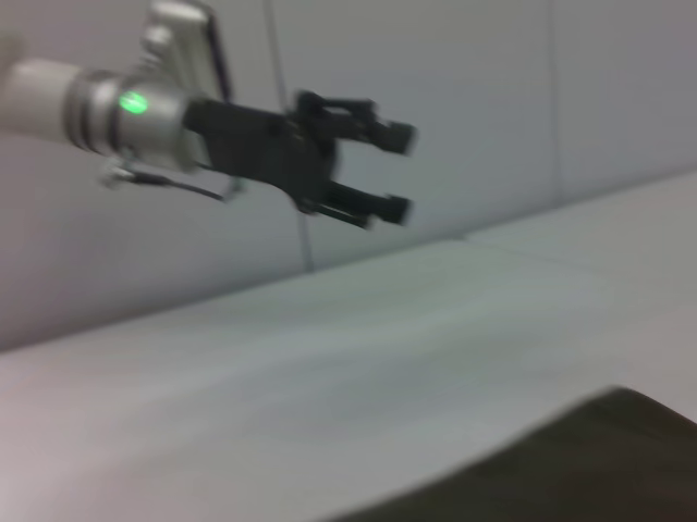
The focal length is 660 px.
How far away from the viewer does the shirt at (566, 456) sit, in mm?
The camera is 338 mm from the shirt at (566, 456).
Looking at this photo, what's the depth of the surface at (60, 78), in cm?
Looks like 40.8 cm.
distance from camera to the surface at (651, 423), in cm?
Maybe 35.9 cm.
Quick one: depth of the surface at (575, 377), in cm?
Looks like 43.1 cm.
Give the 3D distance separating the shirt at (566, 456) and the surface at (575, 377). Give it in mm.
~102 mm
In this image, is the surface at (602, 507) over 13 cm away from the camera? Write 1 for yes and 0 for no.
1
